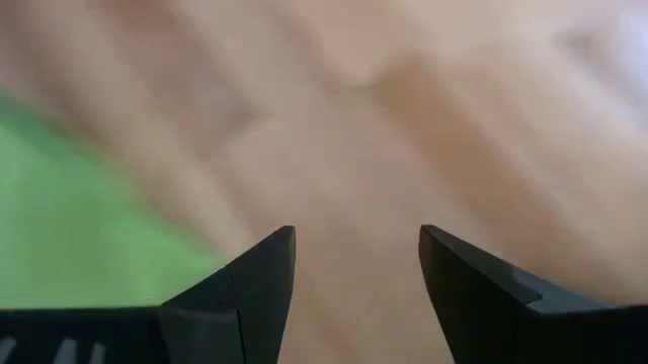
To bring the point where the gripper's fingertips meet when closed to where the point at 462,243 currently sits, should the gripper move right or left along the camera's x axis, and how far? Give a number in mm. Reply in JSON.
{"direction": "right", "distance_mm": 26}

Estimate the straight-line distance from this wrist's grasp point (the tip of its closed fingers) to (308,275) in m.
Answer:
0.046

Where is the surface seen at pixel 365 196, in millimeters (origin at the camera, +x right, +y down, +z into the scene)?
(17, 6, 149)

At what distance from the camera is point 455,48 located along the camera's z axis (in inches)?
6.25

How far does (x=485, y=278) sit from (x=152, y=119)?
0.160 metres

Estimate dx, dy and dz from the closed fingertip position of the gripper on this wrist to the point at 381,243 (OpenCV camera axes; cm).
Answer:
(1.3, 0.8, 3.7)

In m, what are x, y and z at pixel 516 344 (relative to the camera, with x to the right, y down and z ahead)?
(0.035, 0.030, 0.060)

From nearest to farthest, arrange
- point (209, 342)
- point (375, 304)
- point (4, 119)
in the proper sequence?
point (209, 342) < point (375, 304) < point (4, 119)

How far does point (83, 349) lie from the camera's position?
3.7 cm

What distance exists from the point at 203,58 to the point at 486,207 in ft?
0.502

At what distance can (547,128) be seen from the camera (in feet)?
0.497

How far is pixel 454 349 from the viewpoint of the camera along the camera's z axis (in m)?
0.084

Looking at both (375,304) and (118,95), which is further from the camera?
(118,95)

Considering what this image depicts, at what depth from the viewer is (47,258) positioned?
0.504 ft

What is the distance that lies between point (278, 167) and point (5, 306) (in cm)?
14.1

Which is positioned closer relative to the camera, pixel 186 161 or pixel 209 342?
pixel 209 342

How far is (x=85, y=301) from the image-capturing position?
0.489 feet

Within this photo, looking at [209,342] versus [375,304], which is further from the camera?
[375,304]

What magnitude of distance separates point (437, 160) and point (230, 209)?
0.098 m

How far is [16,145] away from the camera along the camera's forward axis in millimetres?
162

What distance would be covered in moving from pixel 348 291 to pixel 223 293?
90 mm

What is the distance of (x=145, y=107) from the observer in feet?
0.535

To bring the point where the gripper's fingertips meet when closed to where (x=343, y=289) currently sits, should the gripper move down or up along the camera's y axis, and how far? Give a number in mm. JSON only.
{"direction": "down", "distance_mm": 28}

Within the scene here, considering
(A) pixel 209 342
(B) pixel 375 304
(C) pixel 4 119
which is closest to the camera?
(A) pixel 209 342

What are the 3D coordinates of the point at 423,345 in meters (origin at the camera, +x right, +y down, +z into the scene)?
(0.041, 0.069, 0.139)

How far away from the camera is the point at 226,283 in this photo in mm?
67

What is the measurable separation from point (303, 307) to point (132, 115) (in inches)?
4.93
